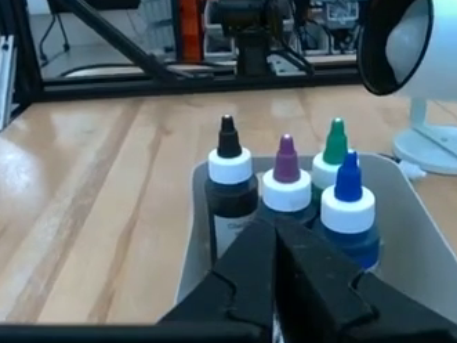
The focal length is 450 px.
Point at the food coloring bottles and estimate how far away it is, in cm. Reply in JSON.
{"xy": [285, 187], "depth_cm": 24.5}
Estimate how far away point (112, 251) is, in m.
0.361
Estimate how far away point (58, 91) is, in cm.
71.2
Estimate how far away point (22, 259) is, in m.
0.358
